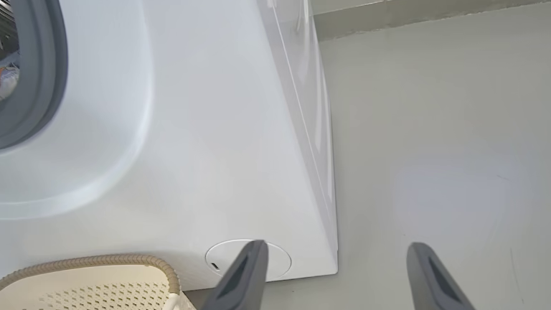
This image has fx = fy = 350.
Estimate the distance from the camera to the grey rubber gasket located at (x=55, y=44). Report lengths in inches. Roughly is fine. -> 10
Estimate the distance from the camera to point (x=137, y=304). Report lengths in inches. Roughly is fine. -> 18
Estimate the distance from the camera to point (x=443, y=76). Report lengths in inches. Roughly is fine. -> 26
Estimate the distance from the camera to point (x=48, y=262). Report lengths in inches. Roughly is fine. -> 17
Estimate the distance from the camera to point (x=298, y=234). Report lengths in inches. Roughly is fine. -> 14
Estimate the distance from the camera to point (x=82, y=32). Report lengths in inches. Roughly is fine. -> 10
